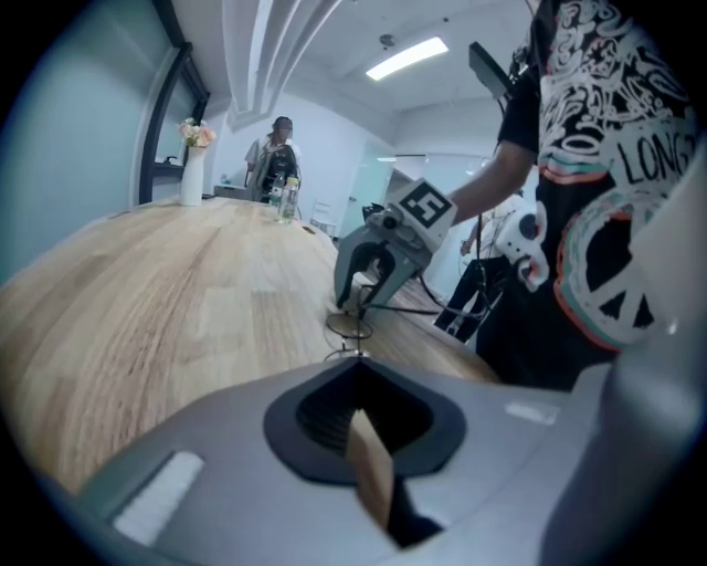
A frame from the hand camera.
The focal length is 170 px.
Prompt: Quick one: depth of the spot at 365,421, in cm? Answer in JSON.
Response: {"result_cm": 10}

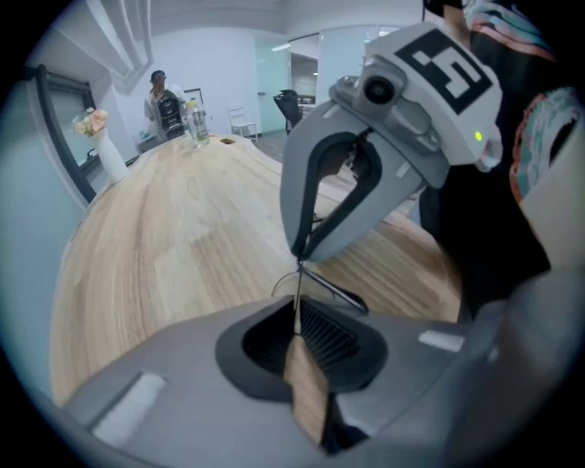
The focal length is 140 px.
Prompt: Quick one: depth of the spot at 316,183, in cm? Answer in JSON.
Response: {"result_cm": 11}

